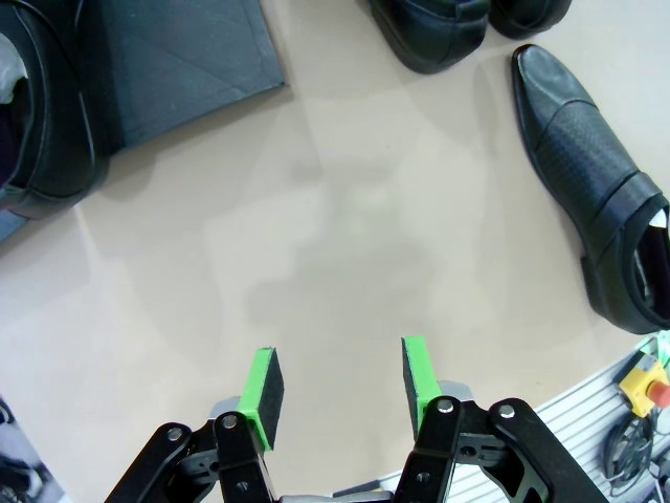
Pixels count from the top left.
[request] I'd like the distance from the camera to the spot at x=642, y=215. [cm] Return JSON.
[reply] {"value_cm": 21}
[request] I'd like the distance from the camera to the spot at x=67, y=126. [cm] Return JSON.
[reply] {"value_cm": 17}
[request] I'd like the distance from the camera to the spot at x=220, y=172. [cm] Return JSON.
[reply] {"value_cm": 30}
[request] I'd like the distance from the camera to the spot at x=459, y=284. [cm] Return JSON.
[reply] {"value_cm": 31}
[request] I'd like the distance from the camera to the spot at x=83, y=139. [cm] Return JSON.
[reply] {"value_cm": 18}
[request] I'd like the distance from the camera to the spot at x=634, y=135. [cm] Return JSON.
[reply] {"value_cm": 30}
